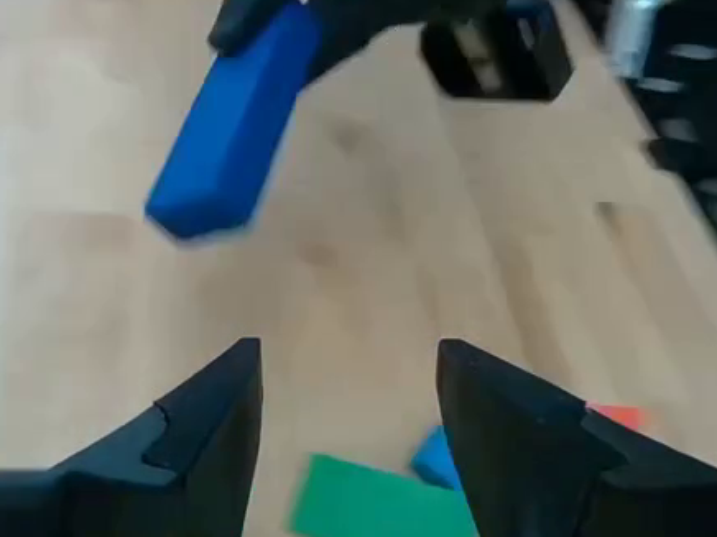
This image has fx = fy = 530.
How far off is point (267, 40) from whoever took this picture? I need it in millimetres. 138 millimetres.
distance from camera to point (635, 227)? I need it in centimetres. 35.8 centimetres.
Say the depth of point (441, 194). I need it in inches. 12.2 inches.
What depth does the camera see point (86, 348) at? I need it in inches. 7.6 inches.
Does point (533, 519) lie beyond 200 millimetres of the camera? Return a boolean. False
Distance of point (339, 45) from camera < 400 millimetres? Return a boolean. True
